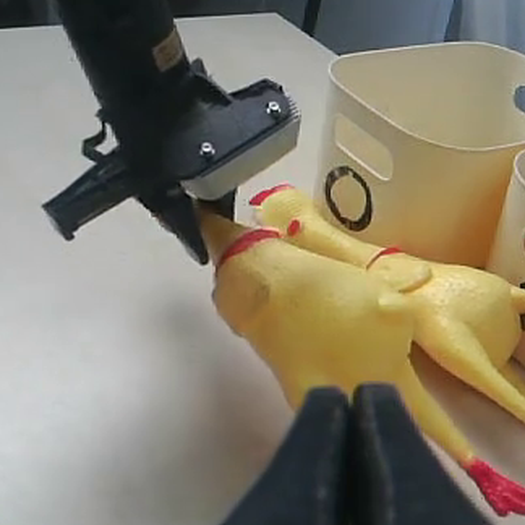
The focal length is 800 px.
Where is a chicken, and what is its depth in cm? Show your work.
Location: (467, 311)
Edge pixels: (425, 350), (484, 272)
Span in pixels = √((484 - 425)² + (350 - 272)²) = 98 px
Physical span ≈ 7.1 cm
Depth = focal length × physical span / span in pixels = 800 × 7.1 / 98 = 58.0 cm
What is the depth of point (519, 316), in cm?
58.0
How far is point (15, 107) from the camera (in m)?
0.807
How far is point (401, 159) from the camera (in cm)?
61.4
